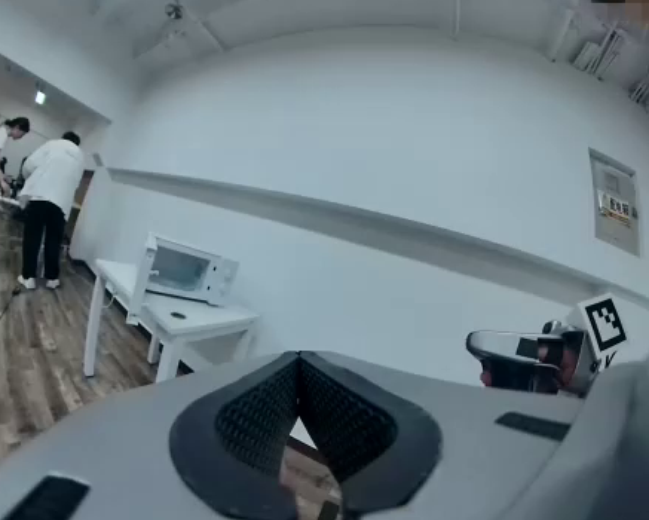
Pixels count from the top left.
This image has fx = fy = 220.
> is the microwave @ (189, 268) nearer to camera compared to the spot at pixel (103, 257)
Yes
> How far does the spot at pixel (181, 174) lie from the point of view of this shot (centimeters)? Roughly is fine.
149 cm
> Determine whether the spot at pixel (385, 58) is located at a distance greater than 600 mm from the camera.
Yes
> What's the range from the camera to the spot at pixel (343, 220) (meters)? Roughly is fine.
1.23 m
